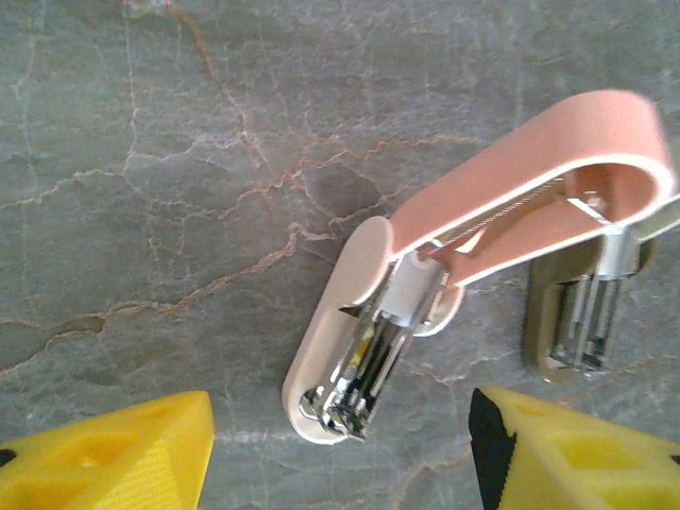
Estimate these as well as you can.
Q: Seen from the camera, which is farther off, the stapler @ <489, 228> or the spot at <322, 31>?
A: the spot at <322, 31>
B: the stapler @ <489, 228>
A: A
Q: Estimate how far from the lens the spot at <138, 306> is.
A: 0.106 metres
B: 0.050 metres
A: A
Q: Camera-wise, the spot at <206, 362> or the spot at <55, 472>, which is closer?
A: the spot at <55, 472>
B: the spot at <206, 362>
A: A
